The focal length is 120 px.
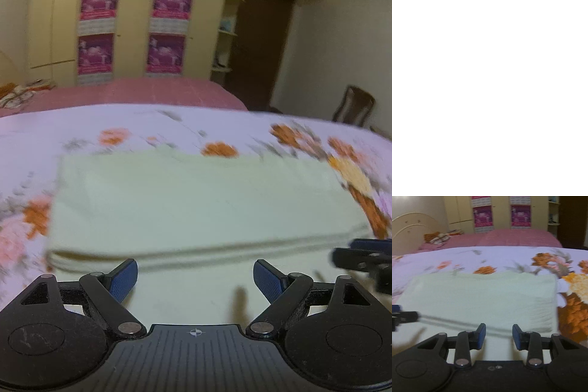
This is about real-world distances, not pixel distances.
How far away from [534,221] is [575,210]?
121.1cm

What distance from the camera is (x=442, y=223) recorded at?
6.872 feet

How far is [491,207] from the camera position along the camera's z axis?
197.9 centimetres

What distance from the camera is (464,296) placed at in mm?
272

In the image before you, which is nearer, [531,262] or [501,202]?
[531,262]

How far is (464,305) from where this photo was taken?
25.3 centimetres

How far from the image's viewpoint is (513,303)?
23.2 centimetres

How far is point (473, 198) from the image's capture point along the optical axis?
1.893m

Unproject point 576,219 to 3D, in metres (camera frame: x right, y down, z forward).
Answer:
(1.972, -1.799, 1.991)

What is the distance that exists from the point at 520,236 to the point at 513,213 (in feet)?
3.308

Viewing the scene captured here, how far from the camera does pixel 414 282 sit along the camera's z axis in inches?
14.27

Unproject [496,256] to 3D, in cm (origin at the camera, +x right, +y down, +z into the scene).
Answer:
(2.0, -12.8, 41.0)

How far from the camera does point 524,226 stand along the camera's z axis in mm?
2118

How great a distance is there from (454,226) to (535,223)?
1707mm

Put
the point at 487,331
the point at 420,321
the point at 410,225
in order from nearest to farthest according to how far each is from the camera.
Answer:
the point at 487,331
the point at 420,321
the point at 410,225

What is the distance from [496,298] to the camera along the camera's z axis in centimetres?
25.2

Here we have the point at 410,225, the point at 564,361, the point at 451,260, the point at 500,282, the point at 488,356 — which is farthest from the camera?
the point at 410,225

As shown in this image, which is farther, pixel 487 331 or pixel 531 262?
pixel 531 262

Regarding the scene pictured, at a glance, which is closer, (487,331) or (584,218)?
(487,331)

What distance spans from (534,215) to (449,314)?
2474 mm

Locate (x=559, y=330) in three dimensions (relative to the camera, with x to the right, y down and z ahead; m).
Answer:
(0.115, 0.061, 0.177)

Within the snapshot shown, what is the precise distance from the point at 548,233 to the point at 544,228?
64.1 cm

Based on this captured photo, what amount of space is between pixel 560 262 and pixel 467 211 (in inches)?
97.00
